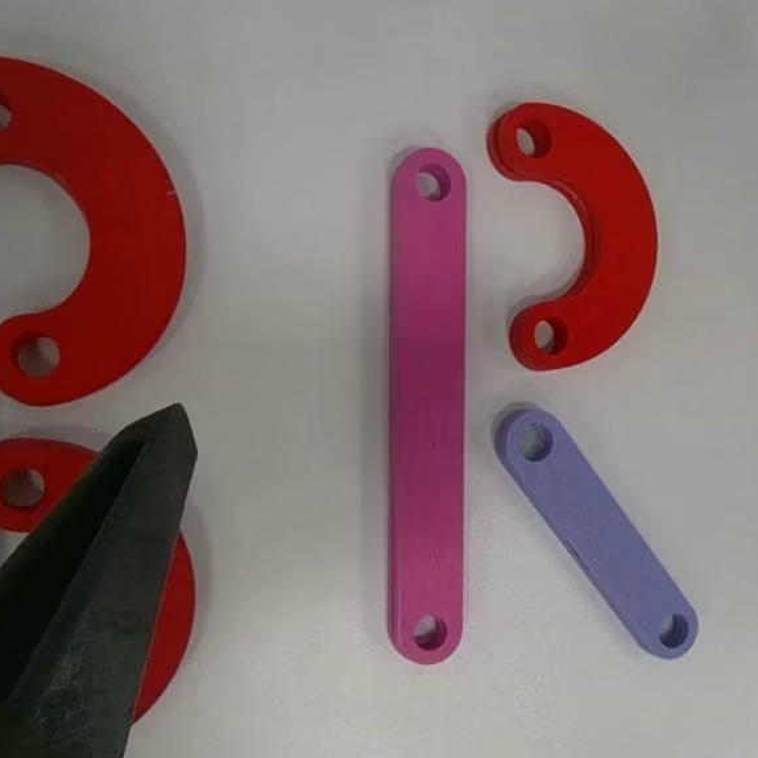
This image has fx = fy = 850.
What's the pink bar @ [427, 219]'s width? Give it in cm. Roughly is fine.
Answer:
It's about 2 cm across.
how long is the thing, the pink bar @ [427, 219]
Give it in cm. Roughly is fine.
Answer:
My estimate is 13 cm.
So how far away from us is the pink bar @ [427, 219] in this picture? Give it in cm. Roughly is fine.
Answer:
I'd estimate 21 cm.
